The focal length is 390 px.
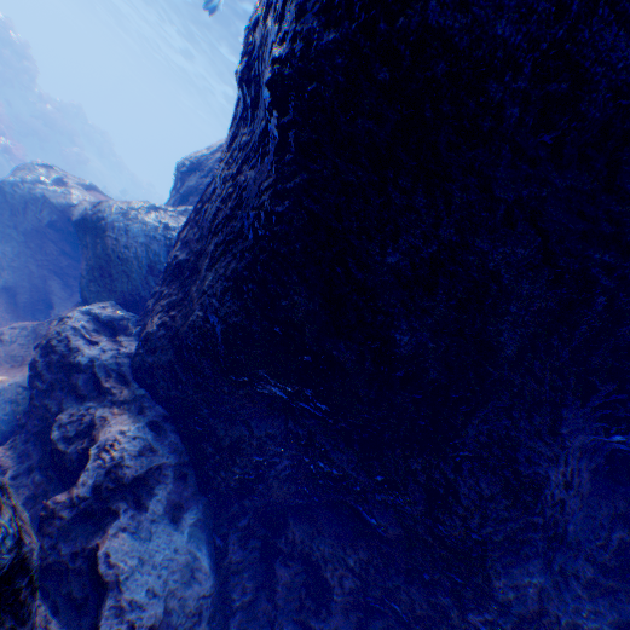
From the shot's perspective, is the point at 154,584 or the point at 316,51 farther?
the point at 154,584

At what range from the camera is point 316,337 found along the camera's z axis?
2.49m

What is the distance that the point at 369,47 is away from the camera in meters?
1.62

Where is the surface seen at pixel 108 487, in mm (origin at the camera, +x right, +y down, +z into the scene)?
(-1663, 1385, 3037)

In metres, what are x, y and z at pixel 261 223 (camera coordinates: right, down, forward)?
(-0.33, -0.57, 2.36)

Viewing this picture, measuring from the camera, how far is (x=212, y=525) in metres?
3.75

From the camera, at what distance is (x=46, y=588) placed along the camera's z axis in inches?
110

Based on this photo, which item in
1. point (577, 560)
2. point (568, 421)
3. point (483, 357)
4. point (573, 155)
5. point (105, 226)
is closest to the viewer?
point (573, 155)

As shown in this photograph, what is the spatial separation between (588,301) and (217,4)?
10023 mm

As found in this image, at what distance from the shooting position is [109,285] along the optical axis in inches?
202

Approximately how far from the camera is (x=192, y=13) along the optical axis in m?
24.3

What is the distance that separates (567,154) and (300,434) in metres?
2.61

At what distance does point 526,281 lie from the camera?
2.01 metres

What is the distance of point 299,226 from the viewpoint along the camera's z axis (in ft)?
7.22

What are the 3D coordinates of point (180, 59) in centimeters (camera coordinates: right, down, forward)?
(-1307, -2473, 3650)

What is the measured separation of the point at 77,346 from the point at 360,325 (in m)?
3.02

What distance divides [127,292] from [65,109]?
31.5 m

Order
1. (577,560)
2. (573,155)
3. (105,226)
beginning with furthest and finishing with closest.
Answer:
(105,226) → (577,560) → (573,155)

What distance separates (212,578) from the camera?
3.35 m

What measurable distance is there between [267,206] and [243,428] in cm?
200

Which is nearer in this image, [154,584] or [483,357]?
[483,357]

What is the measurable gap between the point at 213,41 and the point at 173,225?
27426 millimetres

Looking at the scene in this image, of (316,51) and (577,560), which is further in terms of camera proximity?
(577,560)
